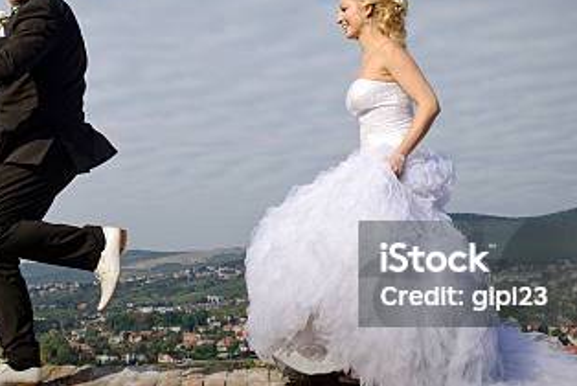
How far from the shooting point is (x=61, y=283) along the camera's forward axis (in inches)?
306

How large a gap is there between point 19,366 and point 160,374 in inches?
29.7

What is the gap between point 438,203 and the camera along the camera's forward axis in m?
4.09

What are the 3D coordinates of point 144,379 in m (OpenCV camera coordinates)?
(-0.73, 0.95, 4.49)

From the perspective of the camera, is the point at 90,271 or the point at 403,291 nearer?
the point at 403,291

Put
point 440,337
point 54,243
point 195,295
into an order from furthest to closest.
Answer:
point 195,295
point 54,243
point 440,337

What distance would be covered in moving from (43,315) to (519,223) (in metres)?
3.53

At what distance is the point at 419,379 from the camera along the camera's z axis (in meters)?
3.55

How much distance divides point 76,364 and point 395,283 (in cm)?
218

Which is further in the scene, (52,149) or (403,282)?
(52,149)

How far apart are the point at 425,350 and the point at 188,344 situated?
2556mm

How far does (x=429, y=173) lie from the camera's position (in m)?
4.04

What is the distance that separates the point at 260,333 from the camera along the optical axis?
3.81 m

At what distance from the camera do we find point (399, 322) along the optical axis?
11.9ft

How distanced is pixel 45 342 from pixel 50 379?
98cm

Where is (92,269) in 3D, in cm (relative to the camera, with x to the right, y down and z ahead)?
(-99, 38, 441)

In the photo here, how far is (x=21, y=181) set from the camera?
4.29 metres

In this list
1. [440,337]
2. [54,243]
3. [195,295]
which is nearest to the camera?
[440,337]

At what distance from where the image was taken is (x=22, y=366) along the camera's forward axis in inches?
169

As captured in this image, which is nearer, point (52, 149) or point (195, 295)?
point (52, 149)

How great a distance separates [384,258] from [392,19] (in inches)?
48.0

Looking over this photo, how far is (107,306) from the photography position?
4.34 m

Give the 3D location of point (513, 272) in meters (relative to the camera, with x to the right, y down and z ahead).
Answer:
(1.53, 0.54, 6.07)
